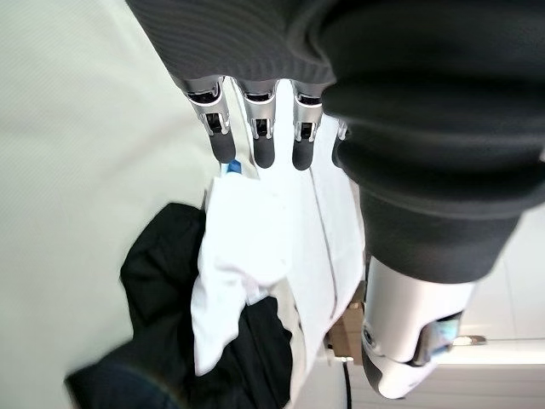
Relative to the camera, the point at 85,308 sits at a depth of 246 millimeters.
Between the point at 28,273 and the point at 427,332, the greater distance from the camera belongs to the point at 28,273.
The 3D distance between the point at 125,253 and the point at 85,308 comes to 61 millimeters.
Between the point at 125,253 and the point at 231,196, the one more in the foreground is the point at 125,253.
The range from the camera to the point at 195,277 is 323 millimeters.
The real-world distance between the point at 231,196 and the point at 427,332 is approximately 356 millimeters.
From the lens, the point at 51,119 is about 244 millimeters away.
